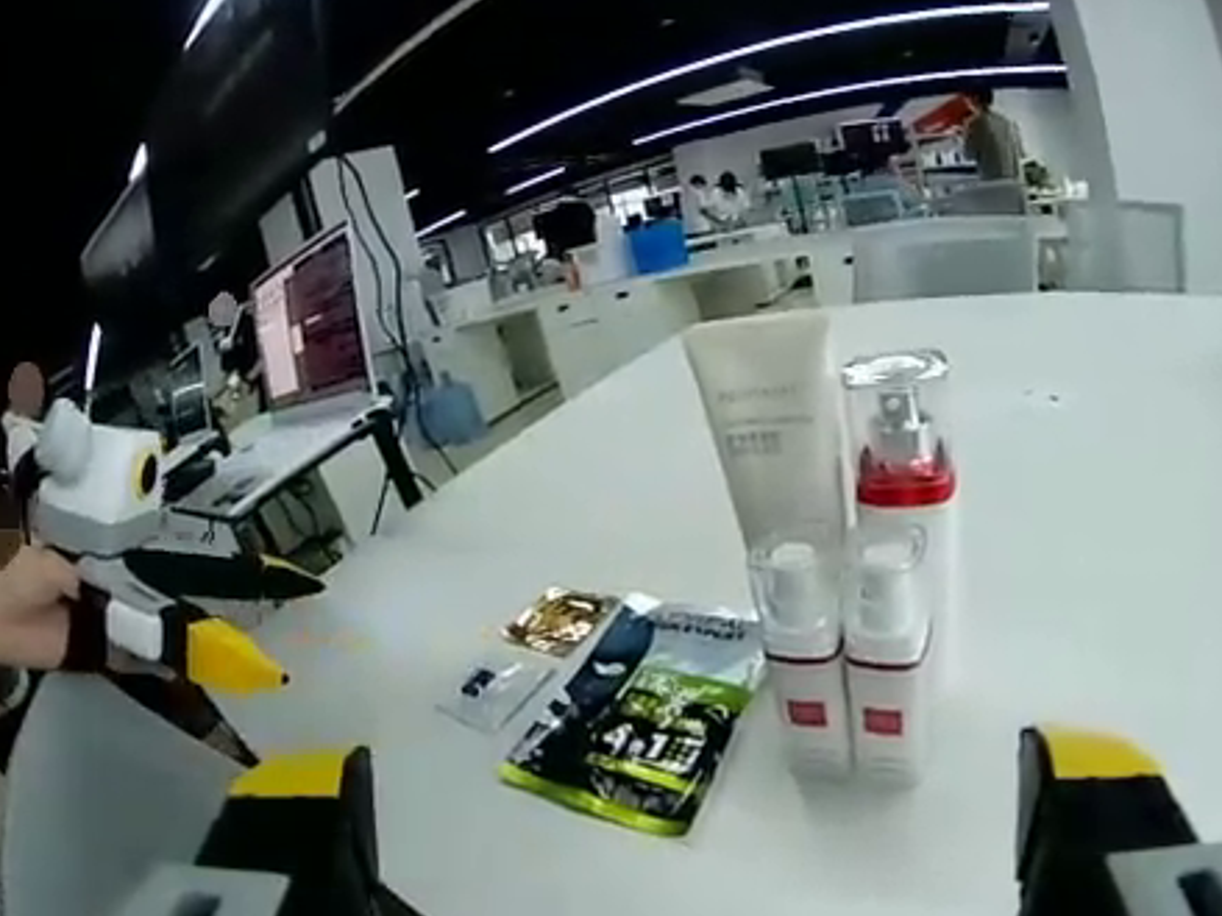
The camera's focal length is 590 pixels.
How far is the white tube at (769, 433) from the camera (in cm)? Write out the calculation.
Physical span ≈ 4.9 cm
Edges: (716, 441), (840, 424)
Span in pixels = √((840 − 716)² + (441 − 424)²) = 125 px
Depth = focal length × physical span ÷ span in pixels = 590 × 4.9 ÷ 125 = 23.1 cm
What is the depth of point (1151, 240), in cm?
126.6
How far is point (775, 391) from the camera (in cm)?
21.2
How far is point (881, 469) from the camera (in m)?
0.20
